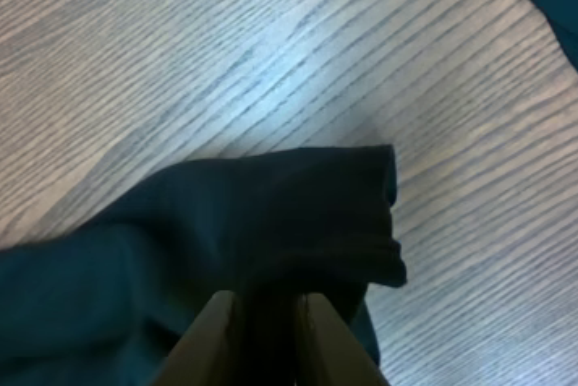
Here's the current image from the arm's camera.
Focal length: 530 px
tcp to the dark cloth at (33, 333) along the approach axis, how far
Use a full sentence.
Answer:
Ignoring sideways offset, the dark cloth at (33, 333) is ahead of the fingertips along the gripper's axis by 183 mm.
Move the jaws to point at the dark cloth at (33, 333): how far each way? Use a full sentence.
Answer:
Getting the TCP in line with the dark cloth at (33, 333) takes 155 mm to the left and 193 mm down.
